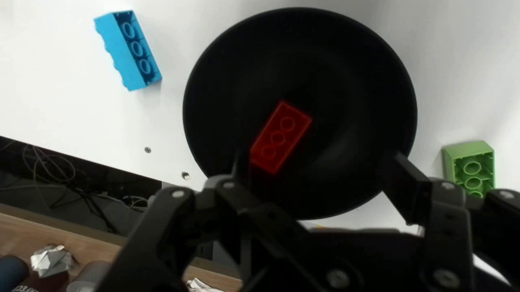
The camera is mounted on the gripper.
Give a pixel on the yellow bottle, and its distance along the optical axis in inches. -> I don't see a yellow bottle.
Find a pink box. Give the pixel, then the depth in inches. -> I can't spot any pink box.
Give the pixel coordinates of the red rectangular plastic LEGO brick. -> (280, 138)
